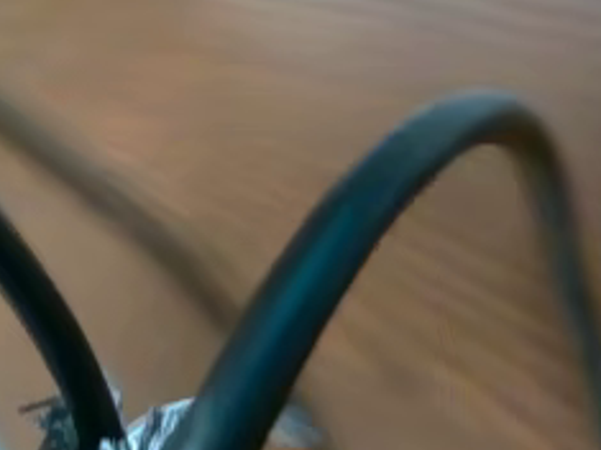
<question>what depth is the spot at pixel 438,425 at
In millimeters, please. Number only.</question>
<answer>344</answer>
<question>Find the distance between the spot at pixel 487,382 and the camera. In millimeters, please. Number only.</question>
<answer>344</answer>
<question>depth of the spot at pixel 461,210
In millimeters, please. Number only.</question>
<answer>401</answer>
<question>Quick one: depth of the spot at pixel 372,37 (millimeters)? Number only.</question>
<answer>518</answer>
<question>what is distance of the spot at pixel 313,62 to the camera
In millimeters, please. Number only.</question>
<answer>533</answer>
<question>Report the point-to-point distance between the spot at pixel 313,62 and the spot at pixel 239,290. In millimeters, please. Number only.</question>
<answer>167</answer>
